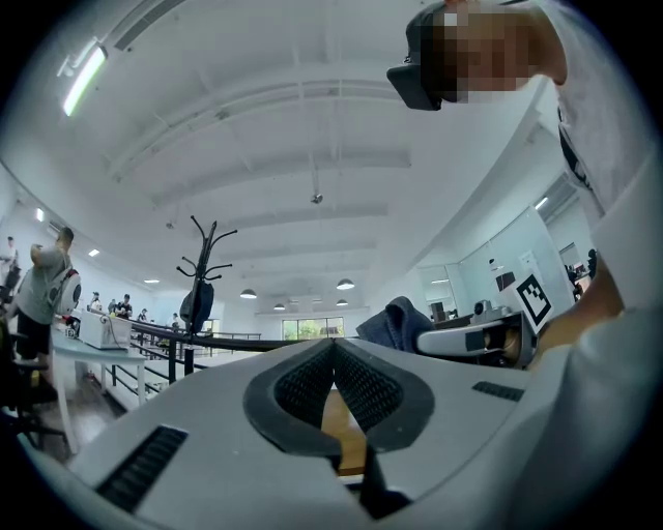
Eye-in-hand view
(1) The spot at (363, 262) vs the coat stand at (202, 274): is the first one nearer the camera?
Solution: no
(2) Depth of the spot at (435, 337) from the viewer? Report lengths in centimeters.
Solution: roughly 14.9 cm
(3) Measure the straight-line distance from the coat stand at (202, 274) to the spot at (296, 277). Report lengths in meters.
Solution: roughly 5.661 m
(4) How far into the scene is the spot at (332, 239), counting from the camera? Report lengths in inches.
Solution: roughly 195.9 in
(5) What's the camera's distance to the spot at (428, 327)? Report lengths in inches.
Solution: roughly 6.5 in
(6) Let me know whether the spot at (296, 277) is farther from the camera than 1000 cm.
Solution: no
